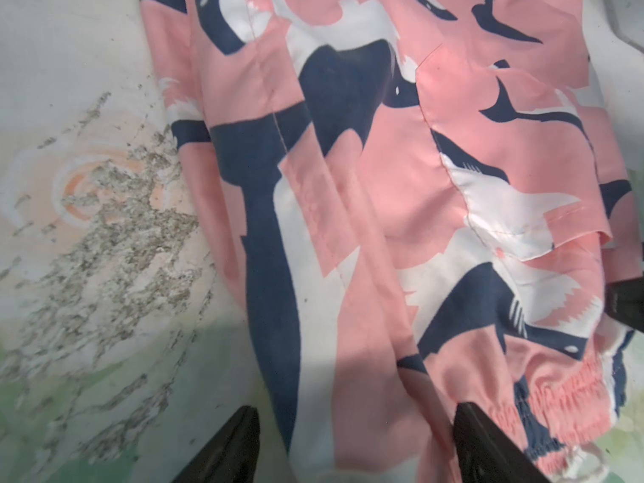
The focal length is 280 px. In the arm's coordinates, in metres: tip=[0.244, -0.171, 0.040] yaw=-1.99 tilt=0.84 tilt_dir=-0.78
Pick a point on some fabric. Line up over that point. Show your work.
Fabric: pixel (405, 172)
Going straight down, the gripper lands at: (333, 387)
Gap right in the image ≈ 0.030 m
Gap up in the image ≈ 0.093 m
Image right, in the arm's axes = (cos(yaw), sin(yaw)) = (cos(-1.99), sin(-1.99)) = (-0.407, -0.913)
Image up, in the arm's axes = (-sin(yaw), cos(yaw)) = (0.913, -0.407)
Move = gap right * image right + gap up * image up = 0.030 * (-0.407, -0.913) + 0.093 * (0.913, -0.407) = (0.073, -0.065) m
Goal = tip + move = (0.244, -0.171) + (0.073, -0.065) = (0.317, -0.236) m
Length of the move = sqrt(0.073^2 + (-0.065)^2) = 0.098 m
Lined up before the move (within 0.02 m)? 0.098 >= 0.02, so no
